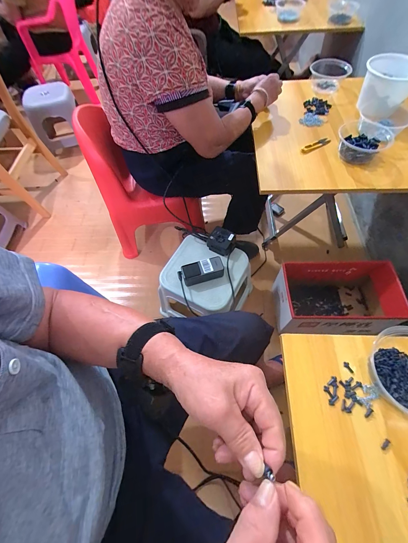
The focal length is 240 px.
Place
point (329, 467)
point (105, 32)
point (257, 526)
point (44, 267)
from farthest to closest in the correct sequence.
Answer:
point (105, 32)
point (44, 267)
point (329, 467)
point (257, 526)

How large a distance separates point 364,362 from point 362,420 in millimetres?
91

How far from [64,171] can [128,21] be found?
4.106 ft

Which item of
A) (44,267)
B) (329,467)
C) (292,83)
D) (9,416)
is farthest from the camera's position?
(292,83)

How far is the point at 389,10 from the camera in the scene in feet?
3.206

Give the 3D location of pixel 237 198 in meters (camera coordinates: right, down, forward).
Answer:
(0.133, -0.290, 0.946)

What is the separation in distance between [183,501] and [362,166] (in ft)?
2.823

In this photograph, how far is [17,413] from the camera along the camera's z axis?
0.205 meters

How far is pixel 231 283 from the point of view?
0.780 metres

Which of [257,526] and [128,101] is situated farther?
[128,101]

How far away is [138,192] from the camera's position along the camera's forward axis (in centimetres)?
98.4

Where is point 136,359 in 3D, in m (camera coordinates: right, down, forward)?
(-0.075, 0.098, 0.267)

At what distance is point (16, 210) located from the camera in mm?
1374

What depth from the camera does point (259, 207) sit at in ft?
3.138

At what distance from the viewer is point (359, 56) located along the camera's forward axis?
1207 mm

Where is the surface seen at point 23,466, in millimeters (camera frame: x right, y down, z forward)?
(-144, 157, 192)

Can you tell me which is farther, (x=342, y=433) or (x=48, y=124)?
(x=48, y=124)

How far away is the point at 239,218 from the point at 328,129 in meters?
0.413

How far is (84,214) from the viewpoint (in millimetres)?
1423

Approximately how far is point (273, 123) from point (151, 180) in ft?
1.610

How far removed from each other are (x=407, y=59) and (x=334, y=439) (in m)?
1.008

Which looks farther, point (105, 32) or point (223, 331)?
point (105, 32)

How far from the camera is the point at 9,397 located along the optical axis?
185 mm
